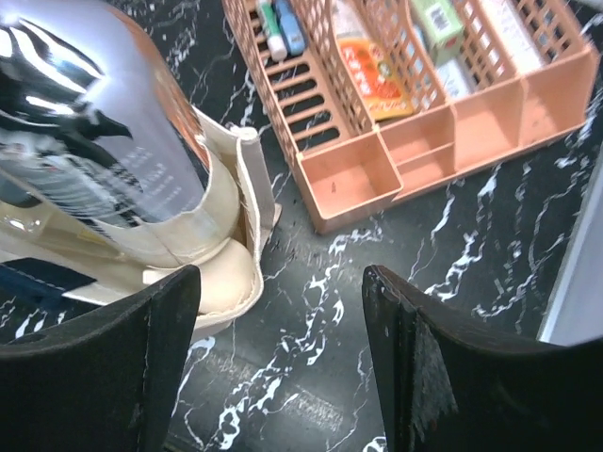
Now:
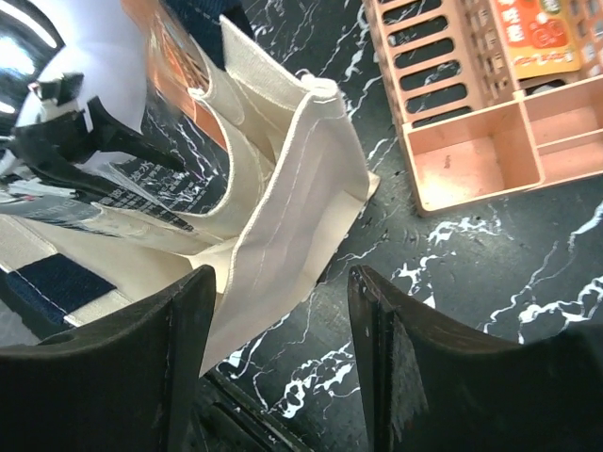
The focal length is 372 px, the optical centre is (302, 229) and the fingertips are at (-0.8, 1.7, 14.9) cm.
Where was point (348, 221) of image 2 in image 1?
[260, 246]
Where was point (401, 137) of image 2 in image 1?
[295, 169]
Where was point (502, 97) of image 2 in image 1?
[365, 131]
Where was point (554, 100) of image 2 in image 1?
[400, 132]
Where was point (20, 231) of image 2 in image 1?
out of view
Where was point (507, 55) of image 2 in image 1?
[363, 101]
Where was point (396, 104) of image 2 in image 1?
[287, 142]
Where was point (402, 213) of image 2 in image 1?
[304, 232]
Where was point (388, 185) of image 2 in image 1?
[289, 212]
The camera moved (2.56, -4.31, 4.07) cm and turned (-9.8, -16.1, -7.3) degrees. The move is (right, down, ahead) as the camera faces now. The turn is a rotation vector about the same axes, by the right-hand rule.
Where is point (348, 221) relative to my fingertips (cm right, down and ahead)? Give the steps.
Same point in image 1: (260, 246)
Lens distortion: small
Without the rotation = (260, 246) rotated by (9.8, 16.1, 7.3) degrees = (368, 183)
Disparity in y = 183 − 221 = -38 px
Pixels from centre = 183 − 229 = -46 px
Depth = (focal length × move down − pixels from centre × move ahead) ÷ disparity = (372 × (-4.31) − (-46) × 4.07) ÷ (-38) = (-1603.32 − (-187.22)) ÷ (-38) = -1416.1 ÷ (-38) = 37.3 cm
Right of the camera = (x − centre x) × depth ÷ focal length = (348 − 302) × 37.3 ÷ 372 = 4.6 cm
Down from the camera = (y − centre y) × depth ÷ focal length = (221 − 229) × 37.3 ÷ 372 = -0.8 cm
From the fingertips = (right, down, depth) − fingertips = (4.6, -0.8, 37.3) − (-0.8, 1.7, 14.9) = (5.4, -2.5, 22.4) cm
Between the fingers? no
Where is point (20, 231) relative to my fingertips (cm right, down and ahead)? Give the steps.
Same point in image 1: out of view, so can't triangulate
Estimated depth ≈ 18.7 cm
Right of the camera ≈ -14.4 cm
Down from the camera ≈ 0.1 cm
From the fingertips = (right, down, depth) − fingertips = (-14.4, 0.1, 18.7) − (-0.8, 1.7, 14.9) = (-13.6, -1.6, 3.8) cm
Between the fingers? no
